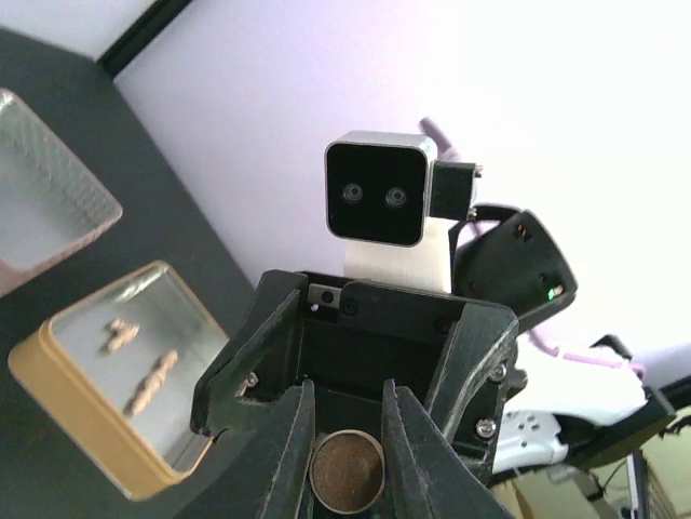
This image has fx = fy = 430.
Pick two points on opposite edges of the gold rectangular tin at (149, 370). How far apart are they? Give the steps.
Actual size ~ 19.2 cm
Edge pixels: (70, 437), (213, 318)
Apparent size = sqrt((213 - 70)**2 + (437 - 318)**2) = 186 px
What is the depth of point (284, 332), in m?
0.17
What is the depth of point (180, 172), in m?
0.80
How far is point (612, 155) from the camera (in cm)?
66.9
